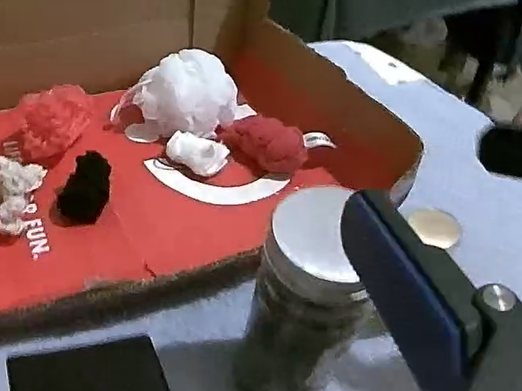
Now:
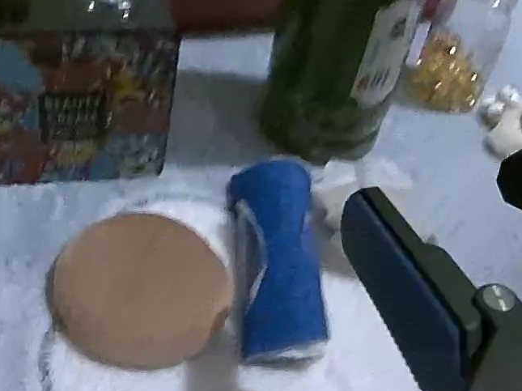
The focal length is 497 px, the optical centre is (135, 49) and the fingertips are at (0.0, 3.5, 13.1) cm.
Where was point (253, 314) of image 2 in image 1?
out of view
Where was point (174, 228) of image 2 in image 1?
out of view
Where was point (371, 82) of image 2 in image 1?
[321, 376]
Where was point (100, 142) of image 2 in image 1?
out of view
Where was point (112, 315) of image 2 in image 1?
out of view
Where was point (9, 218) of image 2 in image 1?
out of view
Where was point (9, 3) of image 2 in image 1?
[37, 388]
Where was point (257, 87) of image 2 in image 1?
[233, 347]
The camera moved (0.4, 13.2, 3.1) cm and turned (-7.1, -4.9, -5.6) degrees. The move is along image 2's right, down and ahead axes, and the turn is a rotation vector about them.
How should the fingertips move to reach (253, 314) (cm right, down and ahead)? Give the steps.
Match in image 1: out of view, so can't triangulate
Estimated depth: about 12.8 cm
Right of the camera: about 3.5 cm
Down from the camera: about 7.8 cm
Offset = (right, down, depth) - fingertips = (3.5, 7.8, 12.8) - (0.0, 3.5, 13.1) = (3.5, 4.3, -0.3) cm
Is that point where the fingertips would close? no
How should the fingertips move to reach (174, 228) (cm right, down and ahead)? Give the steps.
Match in image 1: out of view, so can't triangulate
Estimated depth: about 15.4 cm
Right of the camera: about 1.3 cm
Down from the camera: about 5.8 cm
Offset = (right, down, depth) - fingertips = (1.3, 5.8, 15.4) - (0.0, 3.5, 13.1) = (1.3, 2.3, 2.3) cm
Is that point where the fingertips would close? no
